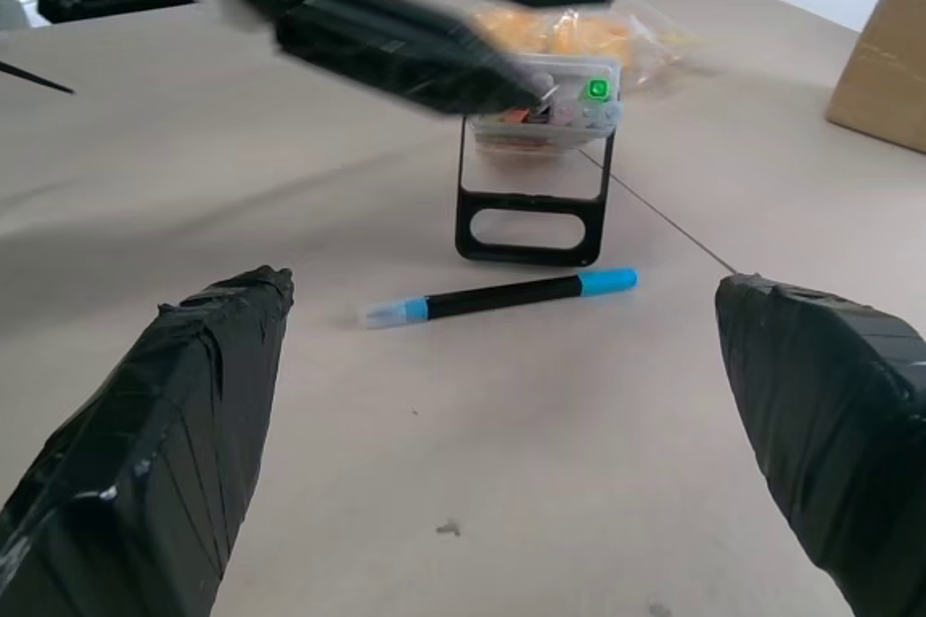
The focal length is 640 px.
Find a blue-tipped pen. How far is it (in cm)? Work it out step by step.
Position in the image: (499, 298)
Edges: (365, 317), (638, 275)
Size in the image = √((638 - 365)² + (317 - 275)²) = 276 px
True size ≈ 14.3 cm
Distance = focal length · true size / size in the image = 640 · 14.3 / 276 = 33.2 cm
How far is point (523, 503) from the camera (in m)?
0.24
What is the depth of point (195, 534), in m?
0.07
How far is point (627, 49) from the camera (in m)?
0.47
